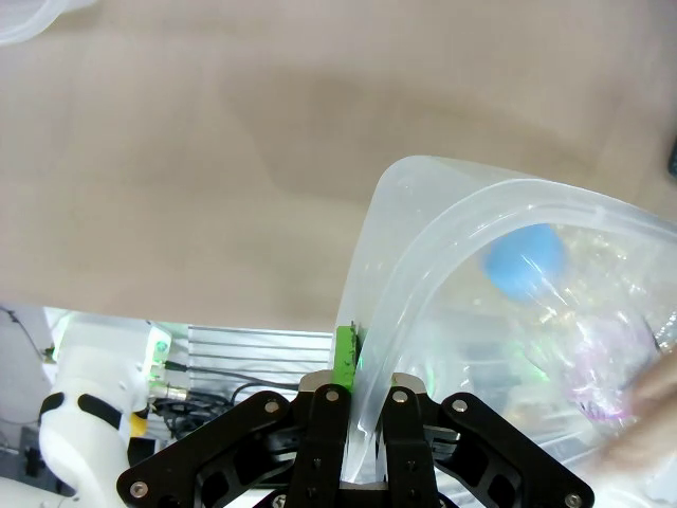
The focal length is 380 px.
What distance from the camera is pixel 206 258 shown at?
0.320m

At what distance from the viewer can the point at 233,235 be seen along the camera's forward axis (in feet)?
1.025

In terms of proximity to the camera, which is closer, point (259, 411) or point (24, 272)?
point (259, 411)

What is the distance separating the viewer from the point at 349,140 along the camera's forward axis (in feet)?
0.938

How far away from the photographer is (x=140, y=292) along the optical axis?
326 mm

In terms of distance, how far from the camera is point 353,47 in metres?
0.246

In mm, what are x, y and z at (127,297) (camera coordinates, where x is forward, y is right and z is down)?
(326, -201, 36)

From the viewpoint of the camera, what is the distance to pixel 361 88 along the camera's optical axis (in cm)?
26.4

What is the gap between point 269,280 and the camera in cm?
34.6

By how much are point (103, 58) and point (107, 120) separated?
0.156ft

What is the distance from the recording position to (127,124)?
24.4cm

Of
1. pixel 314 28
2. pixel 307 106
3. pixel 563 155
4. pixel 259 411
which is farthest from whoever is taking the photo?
pixel 563 155

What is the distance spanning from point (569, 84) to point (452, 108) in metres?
0.129

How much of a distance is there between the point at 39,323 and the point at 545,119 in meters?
1.858

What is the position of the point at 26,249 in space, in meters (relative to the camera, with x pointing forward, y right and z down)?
(0.274, -0.291, -0.010)

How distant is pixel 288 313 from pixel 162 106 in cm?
22.3

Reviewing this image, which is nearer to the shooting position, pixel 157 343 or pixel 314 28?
pixel 314 28

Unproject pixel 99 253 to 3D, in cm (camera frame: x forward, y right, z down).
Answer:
(29.5, -21.1, -0.5)

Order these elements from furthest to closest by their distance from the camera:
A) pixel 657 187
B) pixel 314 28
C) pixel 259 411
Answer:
pixel 657 187
pixel 314 28
pixel 259 411

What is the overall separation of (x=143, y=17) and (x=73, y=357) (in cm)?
39.0

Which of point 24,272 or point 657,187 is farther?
point 657,187

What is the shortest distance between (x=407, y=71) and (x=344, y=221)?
0.442 ft

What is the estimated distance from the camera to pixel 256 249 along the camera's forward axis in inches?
12.77
